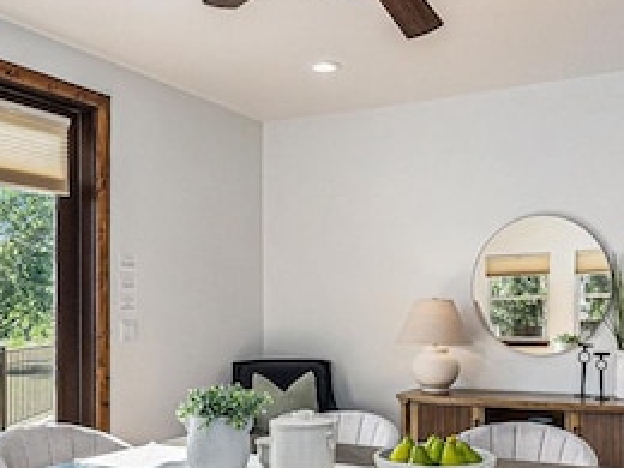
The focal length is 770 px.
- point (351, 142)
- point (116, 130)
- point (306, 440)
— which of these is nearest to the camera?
point (306, 440)

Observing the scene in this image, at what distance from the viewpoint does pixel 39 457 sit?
8.11 ft

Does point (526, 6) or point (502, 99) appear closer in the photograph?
point (526, 6)

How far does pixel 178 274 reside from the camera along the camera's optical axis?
4384 mm

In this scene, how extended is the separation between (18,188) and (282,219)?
1.92m

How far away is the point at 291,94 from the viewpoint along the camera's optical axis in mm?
4631

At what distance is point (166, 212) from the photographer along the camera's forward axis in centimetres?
433

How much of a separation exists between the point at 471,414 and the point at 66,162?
240 cm

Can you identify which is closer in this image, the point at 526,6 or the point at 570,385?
the point at 526,6

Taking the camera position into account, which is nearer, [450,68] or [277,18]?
[277,18]

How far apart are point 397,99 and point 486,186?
755 millimetres

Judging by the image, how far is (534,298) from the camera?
166 inches

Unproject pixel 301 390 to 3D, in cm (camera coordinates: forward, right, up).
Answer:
(431, -6, -90)

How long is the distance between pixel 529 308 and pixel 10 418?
8.96 feet

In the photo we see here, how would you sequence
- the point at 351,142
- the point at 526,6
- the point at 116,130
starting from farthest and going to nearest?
the point at 351,142 > the point at 116,130 > the point at 526,6

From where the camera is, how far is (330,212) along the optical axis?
196 inches

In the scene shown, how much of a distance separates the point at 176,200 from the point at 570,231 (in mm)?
2199

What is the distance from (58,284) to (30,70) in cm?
98

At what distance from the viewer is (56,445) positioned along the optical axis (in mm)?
2552

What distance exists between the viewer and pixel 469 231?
4498 mm

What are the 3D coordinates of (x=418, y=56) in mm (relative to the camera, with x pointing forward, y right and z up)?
(3926, 538, 866)

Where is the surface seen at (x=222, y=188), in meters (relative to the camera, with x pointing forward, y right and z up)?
(4.81, -0.54, 0.26)

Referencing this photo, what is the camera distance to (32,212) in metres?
3.71
